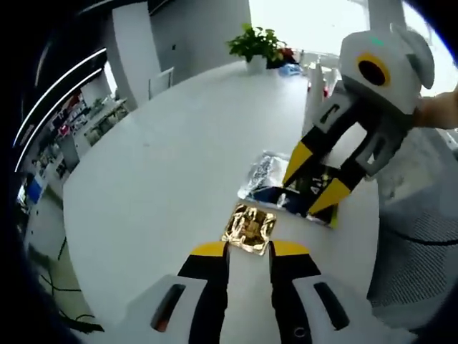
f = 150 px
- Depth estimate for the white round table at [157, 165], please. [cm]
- Somewhere near 31.5 cm.
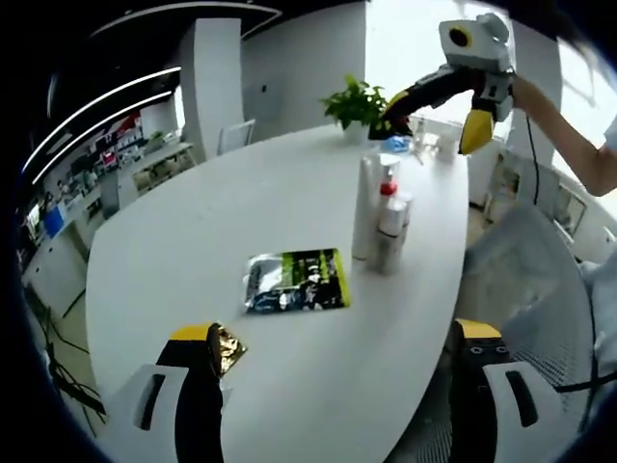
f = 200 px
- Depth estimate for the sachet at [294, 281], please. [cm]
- Somewhere near 30.3 cm.
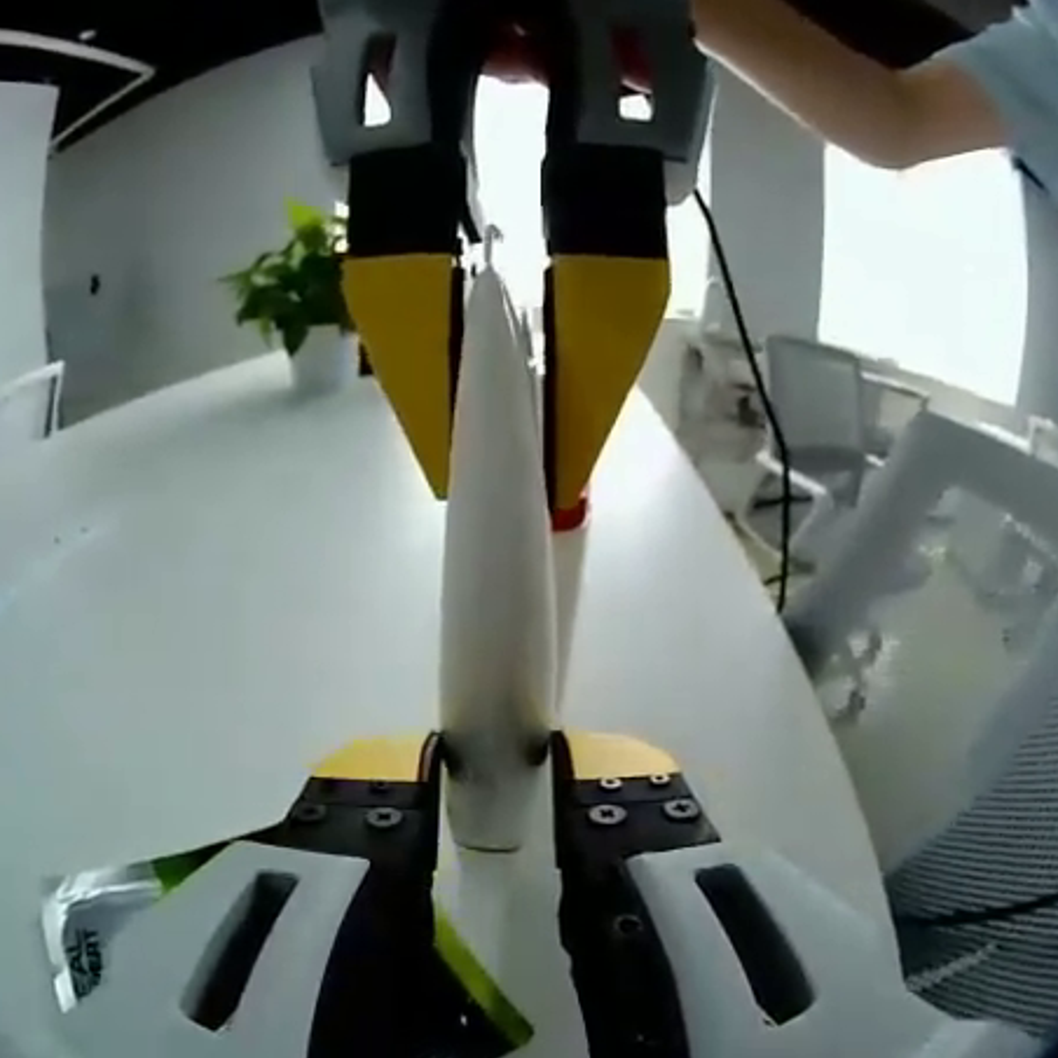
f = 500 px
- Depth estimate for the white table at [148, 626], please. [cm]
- Somewhere near 26.2 cm.
